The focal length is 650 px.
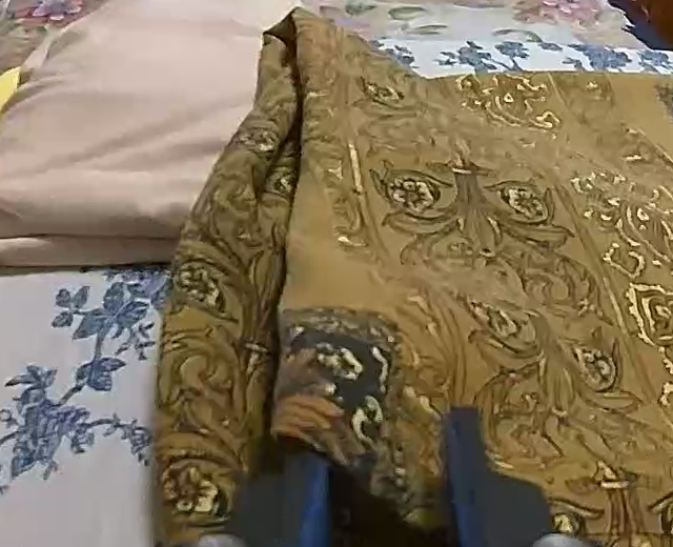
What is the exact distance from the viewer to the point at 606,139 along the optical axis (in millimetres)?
337

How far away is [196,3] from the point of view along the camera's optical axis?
1.251 feet

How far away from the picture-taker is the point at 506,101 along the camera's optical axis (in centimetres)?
36.1

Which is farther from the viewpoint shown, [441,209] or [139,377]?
[441,209]

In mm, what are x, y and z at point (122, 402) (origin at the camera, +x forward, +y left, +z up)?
(206, 72, -43)

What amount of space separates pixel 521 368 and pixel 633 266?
0.088m

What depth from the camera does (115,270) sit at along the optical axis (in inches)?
9.95

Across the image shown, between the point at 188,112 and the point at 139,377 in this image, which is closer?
the point at 139,377

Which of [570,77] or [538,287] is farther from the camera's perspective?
[570,77]

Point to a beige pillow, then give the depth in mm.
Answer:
(118, 142), 275 mm

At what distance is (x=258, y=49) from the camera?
1.124 ft

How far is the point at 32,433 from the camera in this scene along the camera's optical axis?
19.4 cm

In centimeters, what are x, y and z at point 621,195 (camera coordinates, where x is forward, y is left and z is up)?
(27.4, -13.0, 3.6)

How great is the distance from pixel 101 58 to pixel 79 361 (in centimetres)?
18.6

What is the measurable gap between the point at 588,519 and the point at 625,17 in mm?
1540

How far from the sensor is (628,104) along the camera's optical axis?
36.5cm

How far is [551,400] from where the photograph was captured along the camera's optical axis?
18.2 cm

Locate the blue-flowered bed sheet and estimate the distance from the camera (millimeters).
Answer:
[44,394], 206 millimeters

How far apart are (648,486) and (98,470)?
162 millimetres

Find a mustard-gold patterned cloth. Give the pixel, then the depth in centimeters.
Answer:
(612,279), 23.2 centimeters
